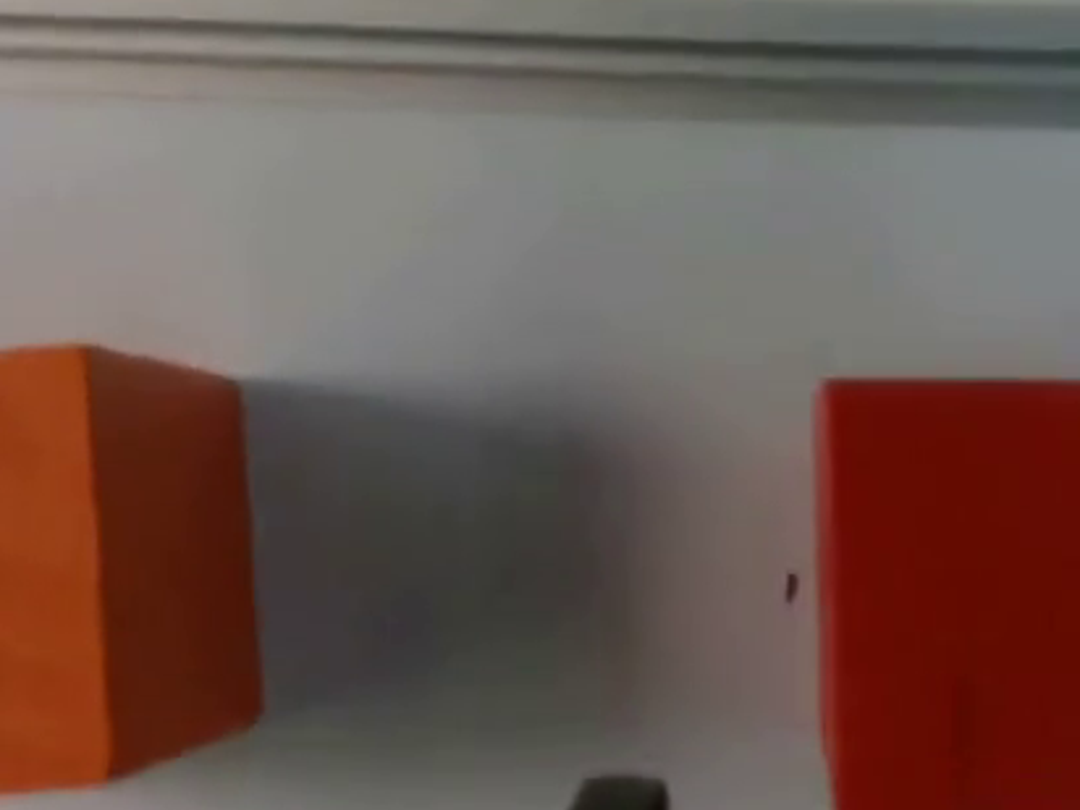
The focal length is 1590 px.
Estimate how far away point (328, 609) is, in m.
0.24
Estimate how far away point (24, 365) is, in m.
0.19
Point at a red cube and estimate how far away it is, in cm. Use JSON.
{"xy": [1044, 604], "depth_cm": 18.0}
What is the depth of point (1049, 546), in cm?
18.1
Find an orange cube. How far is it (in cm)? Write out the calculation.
Pixel: (72, 572)
Edges: (47, 351), (77, 782)
Size in pixels = sqrt((77 - 47)^2 + (782 - 351)^2) = 432 px
True size: about 5.0 cm
Distance = focal length * true size / size in pixels = 1590 * 5.0 / 432 = 18.4 cm
